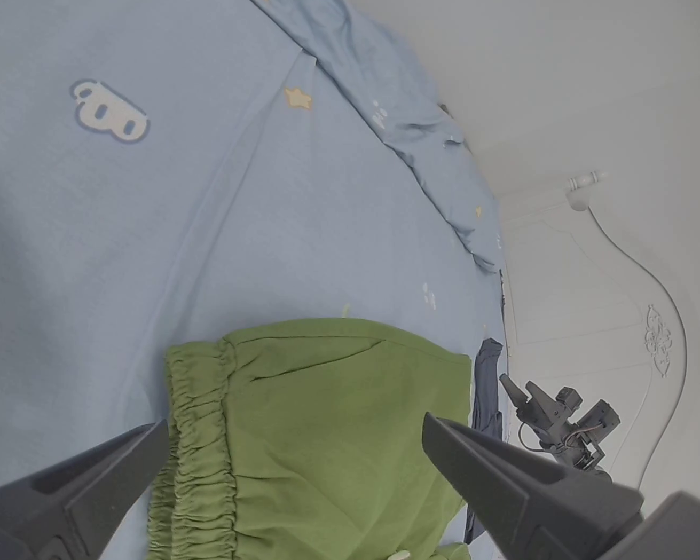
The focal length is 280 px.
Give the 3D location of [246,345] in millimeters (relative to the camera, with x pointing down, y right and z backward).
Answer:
(33, -51, -131)

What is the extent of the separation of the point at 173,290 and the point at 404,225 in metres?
0.319

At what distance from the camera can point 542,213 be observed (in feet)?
3.573

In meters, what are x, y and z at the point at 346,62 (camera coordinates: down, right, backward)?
(-0.302, 0.007, -0.329)

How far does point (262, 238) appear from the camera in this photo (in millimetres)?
175

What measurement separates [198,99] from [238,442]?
0.214 metres

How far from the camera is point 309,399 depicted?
15.7cm

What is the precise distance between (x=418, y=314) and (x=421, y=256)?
0.095m

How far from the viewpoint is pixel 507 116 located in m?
1.320

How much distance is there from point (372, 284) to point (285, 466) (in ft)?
0.602

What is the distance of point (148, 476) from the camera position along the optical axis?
0.196ft

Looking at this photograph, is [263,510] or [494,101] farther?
[494,101]

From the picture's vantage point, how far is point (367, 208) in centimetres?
30.4

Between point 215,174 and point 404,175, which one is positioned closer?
point 215,174

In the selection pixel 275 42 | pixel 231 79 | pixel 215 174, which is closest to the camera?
pixel 215 174

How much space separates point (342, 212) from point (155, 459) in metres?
0.237

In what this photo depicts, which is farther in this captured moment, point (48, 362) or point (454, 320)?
point (454, 320)

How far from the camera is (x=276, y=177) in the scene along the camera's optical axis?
19.9cm

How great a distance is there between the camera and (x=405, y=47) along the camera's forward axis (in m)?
0.502

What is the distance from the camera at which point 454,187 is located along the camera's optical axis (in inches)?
21.86

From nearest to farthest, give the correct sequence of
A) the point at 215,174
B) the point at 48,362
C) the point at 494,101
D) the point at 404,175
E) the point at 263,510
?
the point at 48,362 → the point at 263,510 → the point at 215,174 → the point at 404,175 → the point at 494,101

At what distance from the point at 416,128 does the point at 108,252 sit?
19.07 inches

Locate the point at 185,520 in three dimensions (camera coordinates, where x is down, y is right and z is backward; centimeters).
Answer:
(10.3, -6.4, -7.9)
